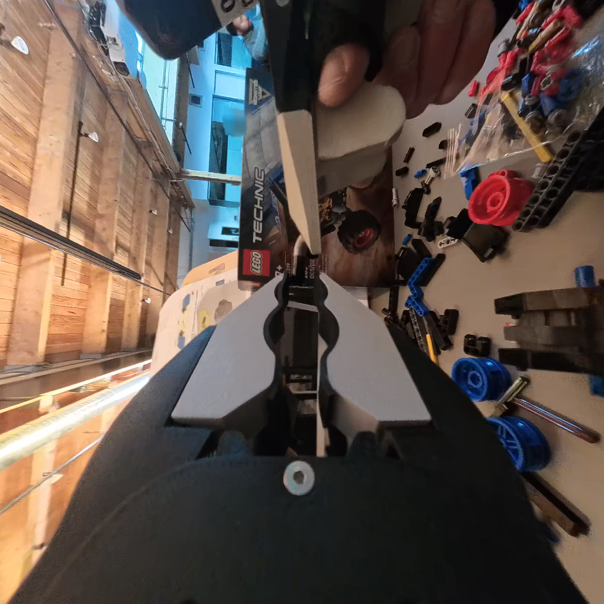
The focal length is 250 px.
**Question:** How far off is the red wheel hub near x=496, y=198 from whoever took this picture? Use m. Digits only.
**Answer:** 0.175

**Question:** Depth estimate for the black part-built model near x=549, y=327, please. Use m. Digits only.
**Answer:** 0.106

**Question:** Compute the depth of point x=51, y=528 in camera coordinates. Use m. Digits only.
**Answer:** 3.396

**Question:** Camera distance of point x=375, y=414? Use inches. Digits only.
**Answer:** 2.5

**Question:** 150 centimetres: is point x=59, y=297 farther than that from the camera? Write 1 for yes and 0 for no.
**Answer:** 1

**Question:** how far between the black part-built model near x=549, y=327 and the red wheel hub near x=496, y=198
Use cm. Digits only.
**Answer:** 11.1

